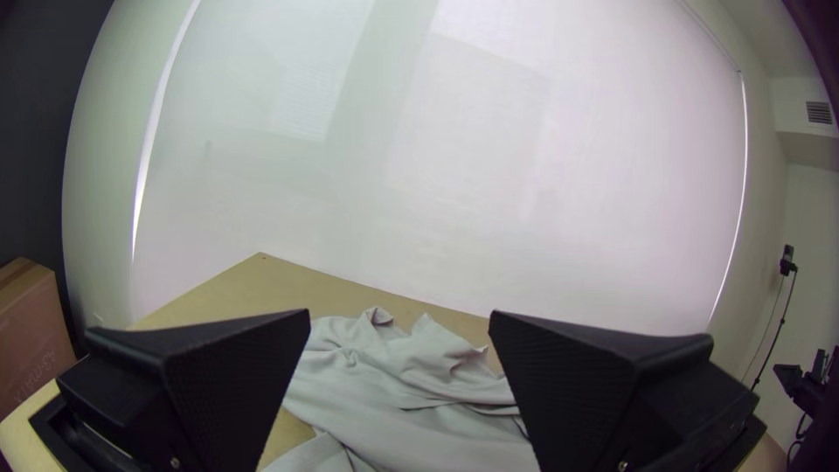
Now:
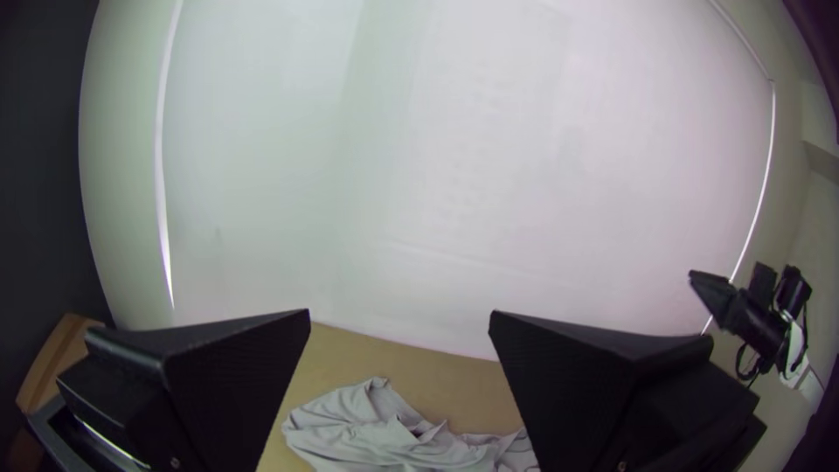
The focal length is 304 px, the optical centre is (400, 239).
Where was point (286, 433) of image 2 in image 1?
hidden
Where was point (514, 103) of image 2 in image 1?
[519, 45]
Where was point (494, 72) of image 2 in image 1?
[501, 20]
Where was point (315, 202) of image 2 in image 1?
[325, 115]
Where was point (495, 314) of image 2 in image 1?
on the gripper
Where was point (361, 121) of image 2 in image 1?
[383, 45]
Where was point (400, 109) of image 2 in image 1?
[420, 38]
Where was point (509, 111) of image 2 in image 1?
[516, 51]
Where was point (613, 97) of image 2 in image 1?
[602, 54]
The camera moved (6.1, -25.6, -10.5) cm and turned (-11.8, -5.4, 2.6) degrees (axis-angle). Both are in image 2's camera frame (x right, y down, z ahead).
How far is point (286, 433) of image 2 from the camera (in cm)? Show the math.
Same point in image 1: hidden, so can't triangulate
Estimated depth ≈ 40.0 cm
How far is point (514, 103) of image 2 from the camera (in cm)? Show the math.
Same point in image 1: (519, 45)
Lens distortion: too large to triangulate
Estimated depth ≈ 48.4 cm
